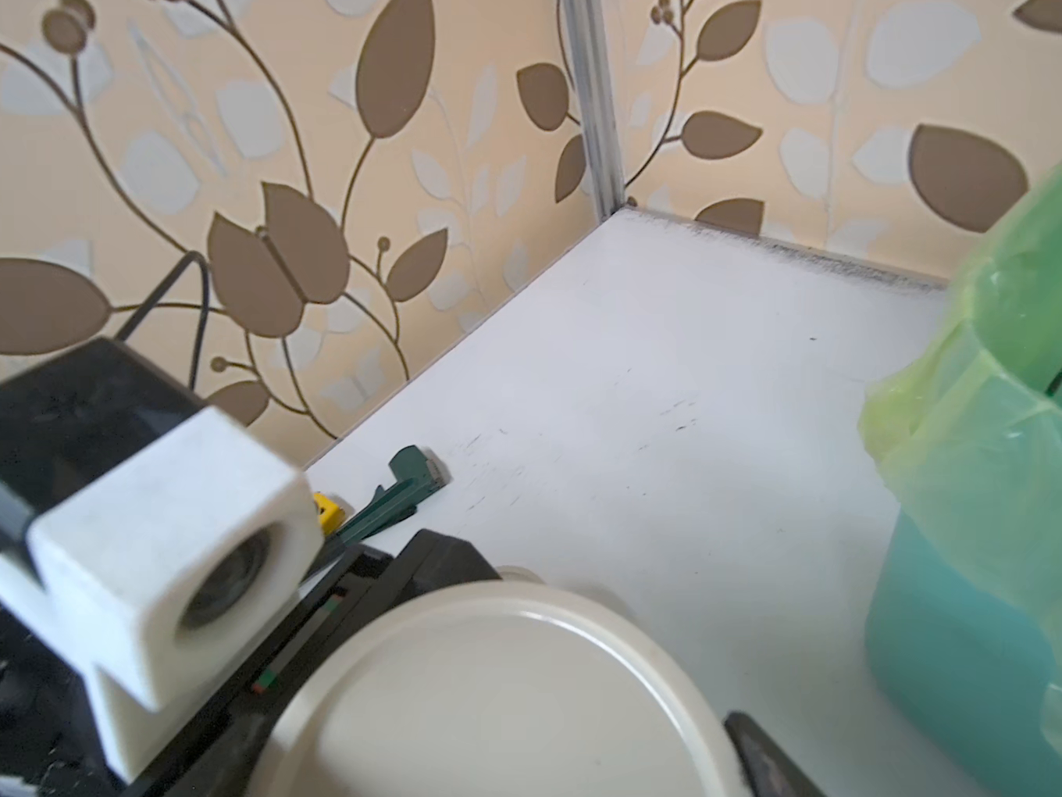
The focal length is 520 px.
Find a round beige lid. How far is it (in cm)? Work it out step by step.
Position in the image: (500, 773)
Endpoints: (263, 754), (735, 754)
Apparent size = 735 - 263 = 472 px
Physical size ≈ 7.9 cm
Distance = focal length · physical size / apparent size = 520 · 7.9 / 472 = 8.7 cm
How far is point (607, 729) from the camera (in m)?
0.092
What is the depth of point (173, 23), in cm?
44.8
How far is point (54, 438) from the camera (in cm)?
7.8
